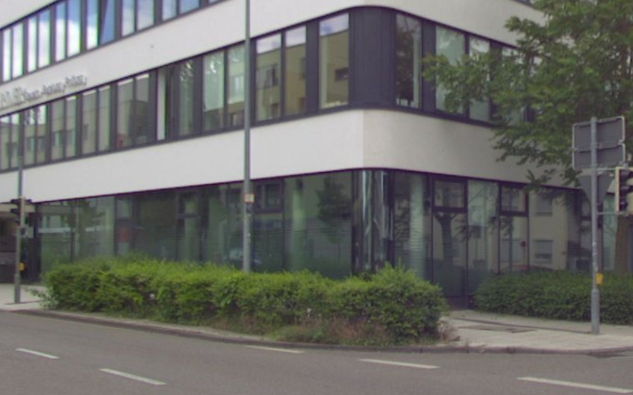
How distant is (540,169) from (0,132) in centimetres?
2474

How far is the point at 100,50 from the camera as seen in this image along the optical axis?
97.6 feet

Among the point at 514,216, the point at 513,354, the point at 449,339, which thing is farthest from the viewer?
the point at 514,216

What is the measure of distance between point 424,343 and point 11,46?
28.3 m

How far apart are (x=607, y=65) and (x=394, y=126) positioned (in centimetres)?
510

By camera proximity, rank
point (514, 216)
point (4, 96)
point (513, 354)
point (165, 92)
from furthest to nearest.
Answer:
point (4, 96) → point (165, 92) → point (514, 216) → point (513, 354)

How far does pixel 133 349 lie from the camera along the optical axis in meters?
13.3

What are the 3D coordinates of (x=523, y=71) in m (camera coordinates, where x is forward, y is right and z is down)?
(19.96, 5.23, -3.09)

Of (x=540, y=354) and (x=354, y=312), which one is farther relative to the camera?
(x=354, y=312)

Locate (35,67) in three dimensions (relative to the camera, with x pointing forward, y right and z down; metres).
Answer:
(35.11, -11.11, -5.05)

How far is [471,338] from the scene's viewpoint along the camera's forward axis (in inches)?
569

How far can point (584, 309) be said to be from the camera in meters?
17.8

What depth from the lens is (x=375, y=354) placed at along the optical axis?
12.7 metres

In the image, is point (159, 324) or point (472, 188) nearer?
point (159, 324)

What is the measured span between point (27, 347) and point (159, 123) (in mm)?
14514

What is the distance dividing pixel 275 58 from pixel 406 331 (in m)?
11.3

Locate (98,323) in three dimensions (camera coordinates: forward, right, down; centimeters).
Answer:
(1885, -472, 272)

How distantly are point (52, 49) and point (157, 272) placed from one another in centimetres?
1729

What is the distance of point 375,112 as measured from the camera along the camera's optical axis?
19035mm

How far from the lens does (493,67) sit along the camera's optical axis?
19795 mm

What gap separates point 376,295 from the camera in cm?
1385

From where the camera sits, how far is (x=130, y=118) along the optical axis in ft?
101

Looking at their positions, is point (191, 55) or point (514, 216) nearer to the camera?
point (514, 216)
